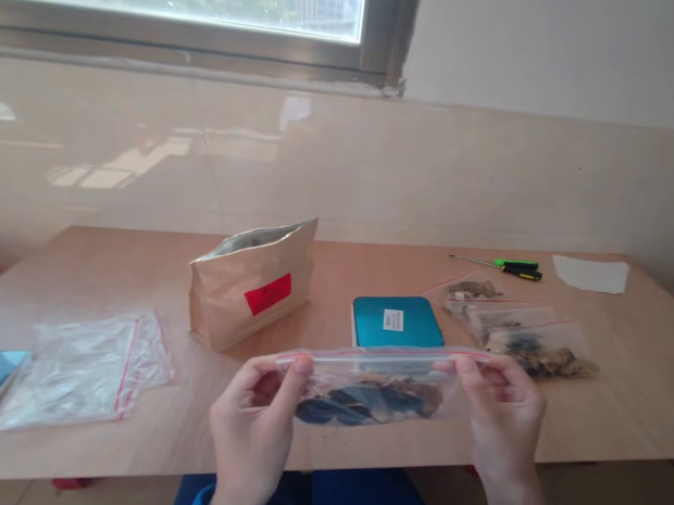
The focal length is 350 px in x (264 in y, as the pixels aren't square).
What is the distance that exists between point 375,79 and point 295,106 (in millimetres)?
808

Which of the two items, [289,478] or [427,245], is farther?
[427,245]

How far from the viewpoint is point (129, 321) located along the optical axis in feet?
1.75

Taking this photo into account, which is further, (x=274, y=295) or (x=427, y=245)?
(x=427, y=245)

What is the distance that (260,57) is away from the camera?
20.40 inches

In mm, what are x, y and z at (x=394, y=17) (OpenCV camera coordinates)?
(80, -421, 464)

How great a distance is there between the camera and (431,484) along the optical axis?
0.46m

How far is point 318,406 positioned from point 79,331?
39.4 centimetres

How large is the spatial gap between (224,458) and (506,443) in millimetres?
195

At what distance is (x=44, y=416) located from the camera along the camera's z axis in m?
0.41

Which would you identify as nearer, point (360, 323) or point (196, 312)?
point (196, 312)

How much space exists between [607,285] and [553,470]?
2.139ft

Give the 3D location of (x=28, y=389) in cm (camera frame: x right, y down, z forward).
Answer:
(-33.5, 20.1, 42.7)

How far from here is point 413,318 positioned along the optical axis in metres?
0.53

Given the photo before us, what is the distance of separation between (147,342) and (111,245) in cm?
33.0

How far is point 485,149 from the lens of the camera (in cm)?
58.6

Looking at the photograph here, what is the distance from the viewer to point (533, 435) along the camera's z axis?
239 mm

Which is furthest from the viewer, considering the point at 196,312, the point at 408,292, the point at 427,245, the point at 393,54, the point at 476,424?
the point at 427,245

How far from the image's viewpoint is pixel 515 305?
569 millimetres

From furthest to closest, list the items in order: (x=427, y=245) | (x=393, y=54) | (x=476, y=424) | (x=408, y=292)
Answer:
(x=427, y=245) > (x=408, y=292) > (x=393, y=54) > (x=476, y=424)

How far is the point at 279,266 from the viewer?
0.43 meters

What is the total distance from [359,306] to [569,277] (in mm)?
471

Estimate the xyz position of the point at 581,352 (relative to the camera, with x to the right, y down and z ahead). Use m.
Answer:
(0.371, 0.203, 0.481)
